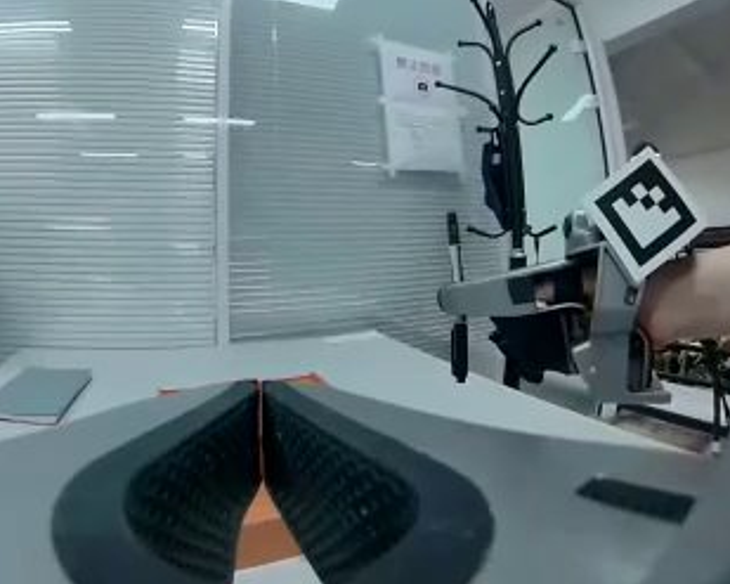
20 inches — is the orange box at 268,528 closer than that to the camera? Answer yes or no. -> yes
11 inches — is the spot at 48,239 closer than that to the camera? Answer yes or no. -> no
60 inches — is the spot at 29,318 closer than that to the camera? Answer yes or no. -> yes
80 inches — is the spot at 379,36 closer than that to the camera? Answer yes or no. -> yes
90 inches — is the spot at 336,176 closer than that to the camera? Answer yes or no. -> yes
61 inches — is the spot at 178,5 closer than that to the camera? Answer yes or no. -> yes
